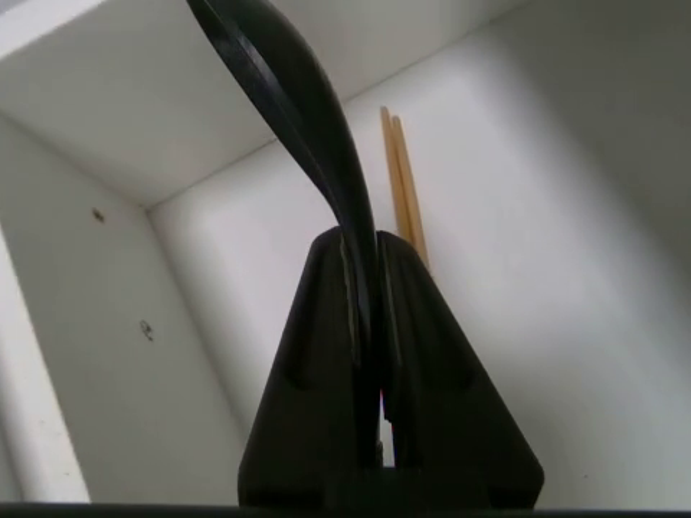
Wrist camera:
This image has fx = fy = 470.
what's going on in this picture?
a black gripper is holding a black spoon-like utensil over a white drawer or box with a pair of thin wooden sticks lying in it.
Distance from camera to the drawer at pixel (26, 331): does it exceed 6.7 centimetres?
yes
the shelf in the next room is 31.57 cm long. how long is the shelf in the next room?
the shelf in the next room is 31.57 cm long.
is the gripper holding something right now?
yes, it's holding something between its fingers.
